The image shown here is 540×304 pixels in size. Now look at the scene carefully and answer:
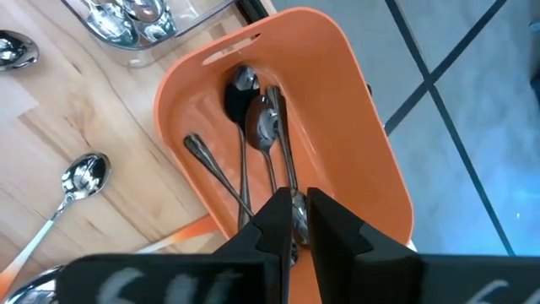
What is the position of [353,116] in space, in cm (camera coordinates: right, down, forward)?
(8.6, -4.1, 29.7)

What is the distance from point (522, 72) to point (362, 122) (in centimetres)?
285.2

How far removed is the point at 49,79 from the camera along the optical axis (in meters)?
0.248

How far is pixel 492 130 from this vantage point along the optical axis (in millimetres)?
2081

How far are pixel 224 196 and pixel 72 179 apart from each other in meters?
0.152

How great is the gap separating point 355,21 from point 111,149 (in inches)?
58.44

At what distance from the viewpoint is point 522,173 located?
2.328 meters

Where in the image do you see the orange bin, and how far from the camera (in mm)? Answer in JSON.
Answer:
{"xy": [363, 143], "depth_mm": 308}

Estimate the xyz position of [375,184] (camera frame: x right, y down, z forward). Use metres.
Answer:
(0.122, 0.037, 0.326)

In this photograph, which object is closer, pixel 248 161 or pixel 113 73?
pixel 113 73

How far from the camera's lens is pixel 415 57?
165.9cm

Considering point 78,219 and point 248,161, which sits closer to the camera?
point 78,219

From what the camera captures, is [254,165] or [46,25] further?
[254,165]

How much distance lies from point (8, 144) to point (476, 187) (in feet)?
8.276

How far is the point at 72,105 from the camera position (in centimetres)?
25.7

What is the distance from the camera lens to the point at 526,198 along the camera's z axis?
2378mm

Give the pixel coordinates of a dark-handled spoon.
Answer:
(297, 211)

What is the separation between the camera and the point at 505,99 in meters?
2.151

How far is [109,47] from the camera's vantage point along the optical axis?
26.7 centimetres
